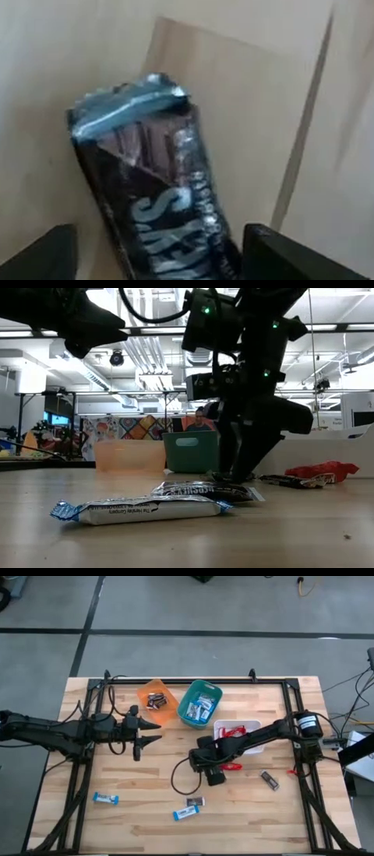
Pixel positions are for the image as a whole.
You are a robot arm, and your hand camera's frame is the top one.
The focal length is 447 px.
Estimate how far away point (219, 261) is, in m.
0.103
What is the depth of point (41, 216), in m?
0.106
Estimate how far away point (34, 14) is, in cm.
10.0
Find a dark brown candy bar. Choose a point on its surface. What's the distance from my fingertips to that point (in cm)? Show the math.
Where the fingertips would meet: pixel (169, 248), depth ≈ 10.9 cm
Dark brown candy bar: pixel (170, 260), depth ≈ 10.0 cm
Forward = object depth − fingertip depth = 10.0 − 10.9 = -0.9 cm
Right of the fingertips ≈ 0.0 cm
Down from the fingertips ≈ 0.1 cm
Straight-line distance = √(forward² + right² + down²) = √((-0.9)² + 0.0² + 0.1²) = 0.9 cm
